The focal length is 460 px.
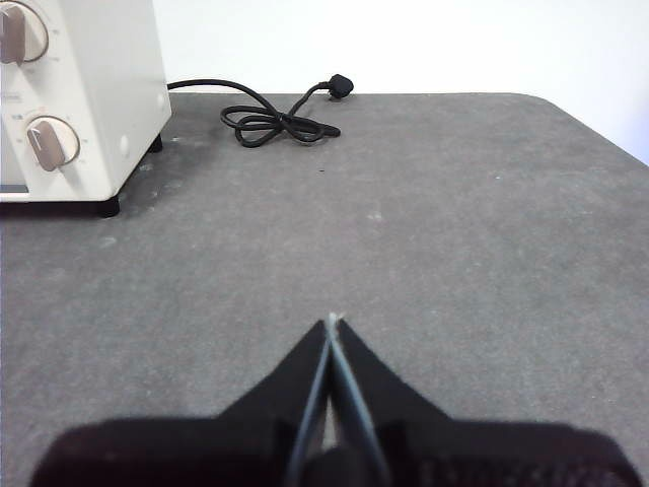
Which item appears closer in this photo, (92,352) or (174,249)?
(92,352)

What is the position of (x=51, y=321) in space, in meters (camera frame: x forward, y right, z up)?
(0.293, -0.179, -0.050)

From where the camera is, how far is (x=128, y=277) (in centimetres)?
33.2

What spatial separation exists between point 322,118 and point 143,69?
259mm

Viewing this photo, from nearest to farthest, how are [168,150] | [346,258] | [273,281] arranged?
[273,281] < [346,258] < [168,150]

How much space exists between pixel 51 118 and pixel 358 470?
0.34m

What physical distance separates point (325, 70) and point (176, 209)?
16.00 inches

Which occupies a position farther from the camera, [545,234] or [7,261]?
[545,234]

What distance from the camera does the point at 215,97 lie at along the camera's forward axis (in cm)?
69.4

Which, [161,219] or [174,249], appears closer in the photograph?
[174,249]

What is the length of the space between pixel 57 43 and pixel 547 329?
1.228ft

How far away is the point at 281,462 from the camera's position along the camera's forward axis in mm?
62

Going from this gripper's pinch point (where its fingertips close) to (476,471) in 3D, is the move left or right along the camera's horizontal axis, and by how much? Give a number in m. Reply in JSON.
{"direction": "right", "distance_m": 0.017}

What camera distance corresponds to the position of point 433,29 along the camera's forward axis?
690mm

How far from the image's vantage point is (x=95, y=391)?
250mm

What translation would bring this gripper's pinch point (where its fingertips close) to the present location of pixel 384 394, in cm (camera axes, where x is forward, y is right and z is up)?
(-4.7, 1.0, -0.3)

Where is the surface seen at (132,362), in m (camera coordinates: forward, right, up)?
(0.268, -0.117, -0.070)

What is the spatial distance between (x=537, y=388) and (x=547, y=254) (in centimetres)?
14.7

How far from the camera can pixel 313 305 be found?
31.4 cm

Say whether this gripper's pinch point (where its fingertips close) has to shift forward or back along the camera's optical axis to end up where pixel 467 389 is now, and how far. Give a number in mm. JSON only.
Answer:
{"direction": "forward", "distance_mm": 128}

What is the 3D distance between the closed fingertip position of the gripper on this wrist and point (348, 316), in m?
0.18

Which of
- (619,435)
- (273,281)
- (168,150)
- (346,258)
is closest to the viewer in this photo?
(619,435)

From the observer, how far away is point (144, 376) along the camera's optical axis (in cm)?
25.9

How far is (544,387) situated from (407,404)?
0.22 m

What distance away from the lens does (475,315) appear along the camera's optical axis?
0.31 metres

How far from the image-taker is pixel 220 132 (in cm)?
58.0

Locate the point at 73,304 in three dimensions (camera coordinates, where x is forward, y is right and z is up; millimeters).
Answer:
(306, -173, -42)
